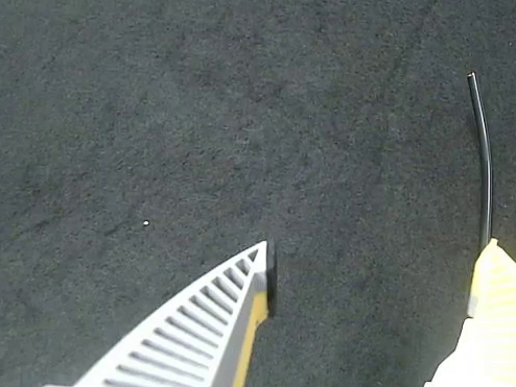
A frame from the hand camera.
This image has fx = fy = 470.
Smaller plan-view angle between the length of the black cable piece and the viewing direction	10 deg
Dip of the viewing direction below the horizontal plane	68 deg
